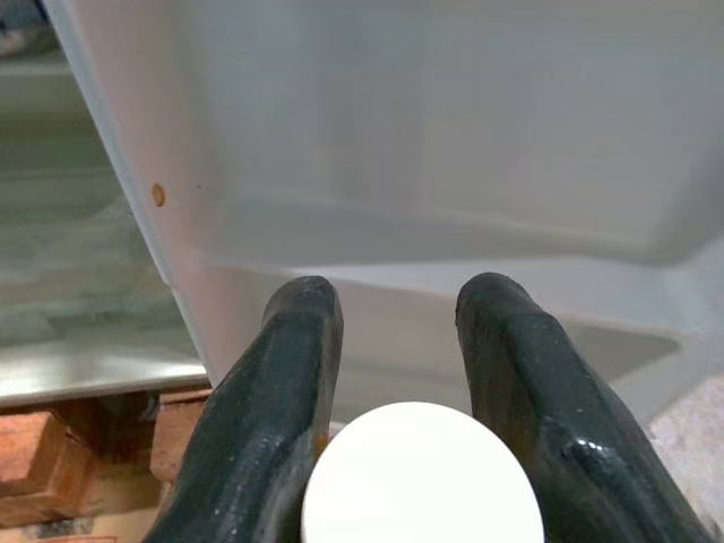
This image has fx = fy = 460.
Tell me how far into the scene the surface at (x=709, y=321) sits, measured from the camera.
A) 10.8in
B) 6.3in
A
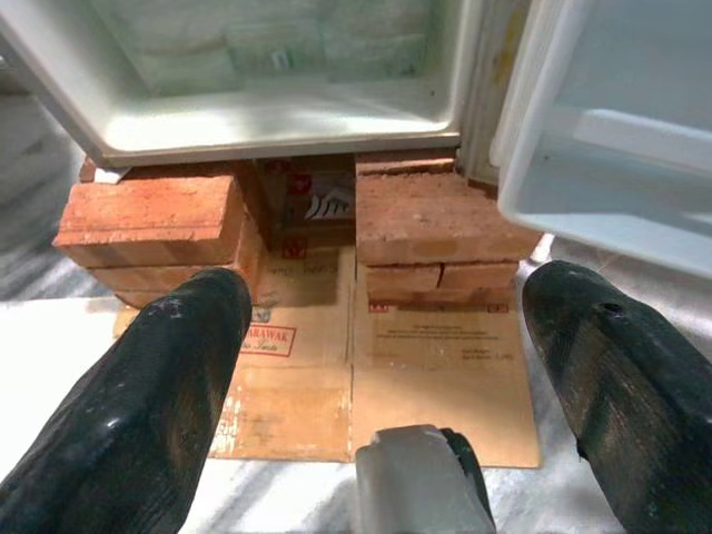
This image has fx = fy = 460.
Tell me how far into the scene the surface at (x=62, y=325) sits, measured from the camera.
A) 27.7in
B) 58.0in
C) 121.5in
A
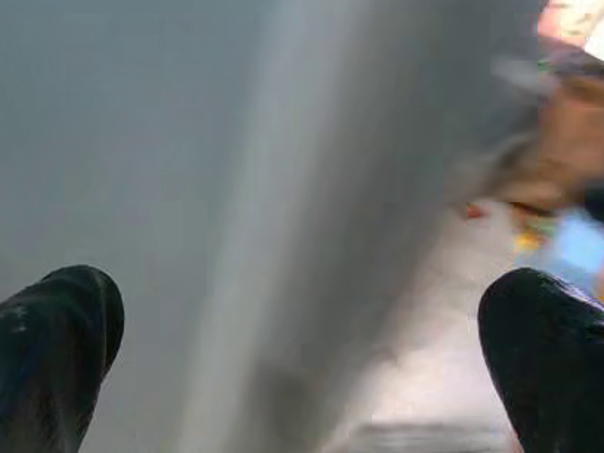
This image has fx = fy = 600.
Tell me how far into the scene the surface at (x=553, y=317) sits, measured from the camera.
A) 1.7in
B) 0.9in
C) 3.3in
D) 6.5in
C
